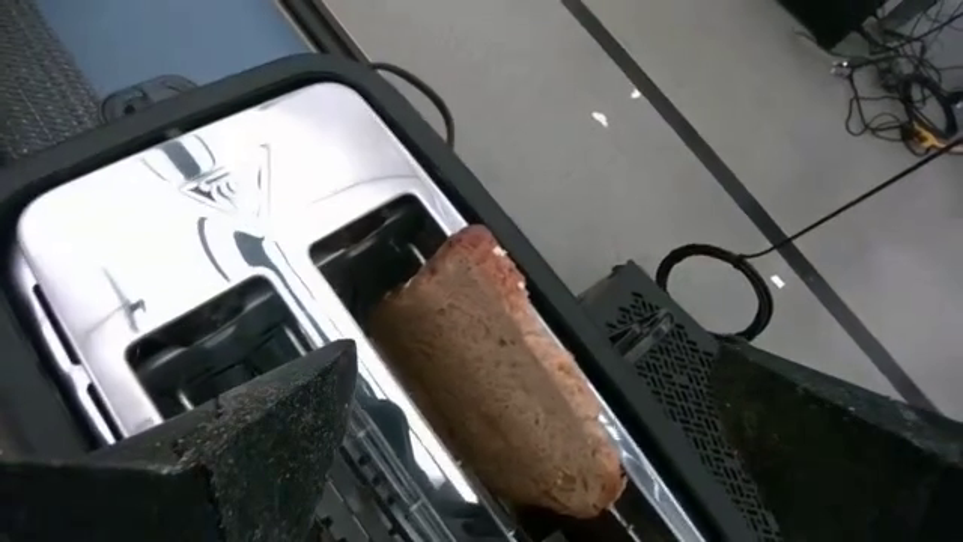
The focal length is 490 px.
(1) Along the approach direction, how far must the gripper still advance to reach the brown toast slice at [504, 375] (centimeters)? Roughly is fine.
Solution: Approx. 1 cm.
